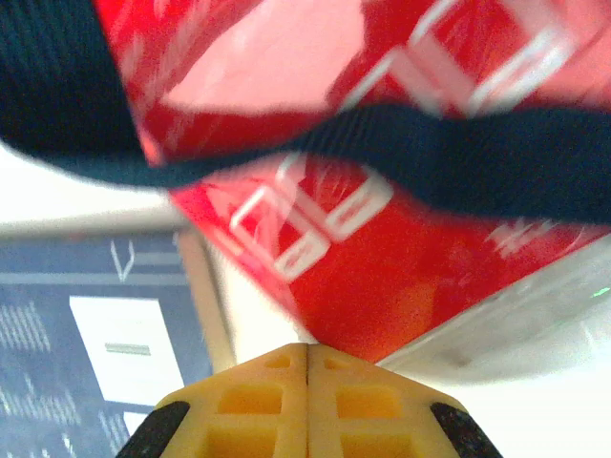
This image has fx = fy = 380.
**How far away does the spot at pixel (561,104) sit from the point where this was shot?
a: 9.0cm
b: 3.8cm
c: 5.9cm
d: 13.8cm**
c: 5.9cm

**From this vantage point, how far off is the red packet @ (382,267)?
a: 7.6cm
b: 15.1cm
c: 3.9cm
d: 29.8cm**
a: 7.6cm

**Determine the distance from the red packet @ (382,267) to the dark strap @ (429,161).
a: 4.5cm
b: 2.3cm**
b: 2.3cm

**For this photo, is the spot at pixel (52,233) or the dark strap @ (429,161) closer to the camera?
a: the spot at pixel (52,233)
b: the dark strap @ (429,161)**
b: the dark strap @ (429,161)

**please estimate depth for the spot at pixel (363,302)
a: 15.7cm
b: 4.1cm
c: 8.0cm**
c: 8.0cm

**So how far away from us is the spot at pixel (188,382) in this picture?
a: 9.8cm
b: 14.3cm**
a: 9.8cm

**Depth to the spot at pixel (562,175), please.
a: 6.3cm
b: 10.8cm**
a: 6.3cm

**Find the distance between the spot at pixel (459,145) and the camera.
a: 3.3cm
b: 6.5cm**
b: 6.5cm

